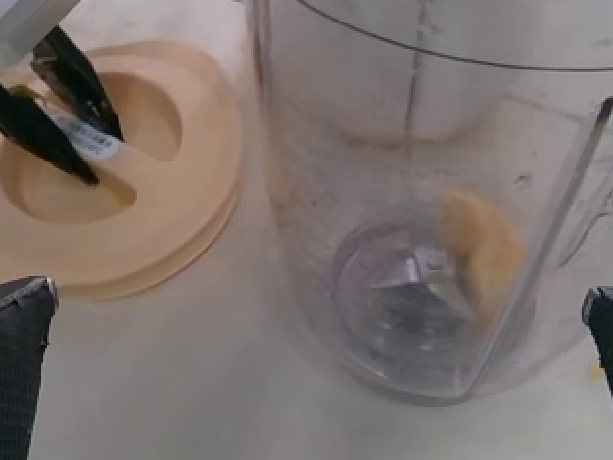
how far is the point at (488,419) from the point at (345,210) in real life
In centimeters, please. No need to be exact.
10 centimeters

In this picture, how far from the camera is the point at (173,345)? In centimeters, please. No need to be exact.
28 centimeters

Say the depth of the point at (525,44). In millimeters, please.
129 millimeters

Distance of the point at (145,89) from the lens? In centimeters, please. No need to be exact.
34 centimeters

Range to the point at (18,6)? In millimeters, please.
212 millimeters

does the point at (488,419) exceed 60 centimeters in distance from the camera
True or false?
False

